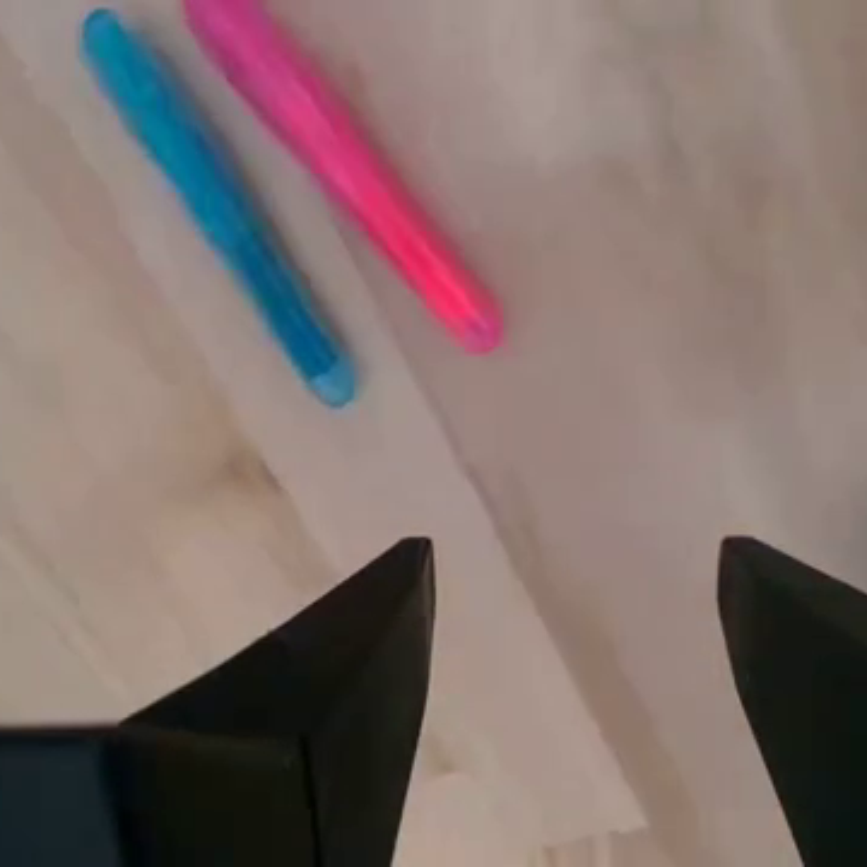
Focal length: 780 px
Which way must the camera pan, right or left, for the blue marker at pixel (162, 121) to arrive at the middle of the frame? Answer: left
Should a centred tool travel towards or away from the right side of the frame to grab the pink marker at pixel (270, 73)? Answer: away from
If the camera rolled a half turn around its lens axis, which side of the image would the pink marker at pixel (270, 73) be on, right or left? Answer: right
